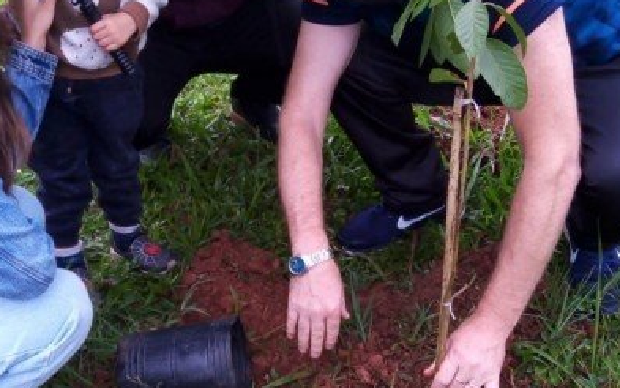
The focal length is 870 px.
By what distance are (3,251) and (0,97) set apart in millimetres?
426

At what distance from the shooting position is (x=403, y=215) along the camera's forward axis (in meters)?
2.63

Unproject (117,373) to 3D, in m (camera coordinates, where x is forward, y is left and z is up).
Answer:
(2.18, 0.49, -0.46)

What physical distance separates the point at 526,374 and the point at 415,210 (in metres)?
0.60

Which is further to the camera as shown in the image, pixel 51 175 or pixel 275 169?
pixel 275 169

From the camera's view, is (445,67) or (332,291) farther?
(445,67)

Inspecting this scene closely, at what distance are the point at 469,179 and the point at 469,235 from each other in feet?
0.70

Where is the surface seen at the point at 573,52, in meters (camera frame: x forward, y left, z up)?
(2.34, -0.69, 0.37)

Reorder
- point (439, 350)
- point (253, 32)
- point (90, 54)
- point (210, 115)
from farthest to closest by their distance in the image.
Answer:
point (210, 115) → point (253, 32) → point (90, 54) → point (439, 350)

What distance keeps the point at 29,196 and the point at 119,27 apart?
19.2 inches

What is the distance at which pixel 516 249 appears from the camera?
71.5 inches

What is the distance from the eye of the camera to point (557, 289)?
2.41 metres

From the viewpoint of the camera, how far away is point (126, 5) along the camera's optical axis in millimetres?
2282

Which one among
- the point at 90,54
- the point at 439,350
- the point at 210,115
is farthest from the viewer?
the point at 210,115

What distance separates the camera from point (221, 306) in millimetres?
2525

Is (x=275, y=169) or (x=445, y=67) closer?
(x=445, y=67)

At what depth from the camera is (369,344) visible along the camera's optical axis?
234 centimetres

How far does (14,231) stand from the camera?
1.73 m

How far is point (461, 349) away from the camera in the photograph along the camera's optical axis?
1773 millimetres

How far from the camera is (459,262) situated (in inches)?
101

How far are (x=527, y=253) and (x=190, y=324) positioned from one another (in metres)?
0.99

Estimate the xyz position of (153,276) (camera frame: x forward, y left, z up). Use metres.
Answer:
(2.61, 0.48, -0.25)

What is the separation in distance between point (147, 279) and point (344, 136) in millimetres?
911
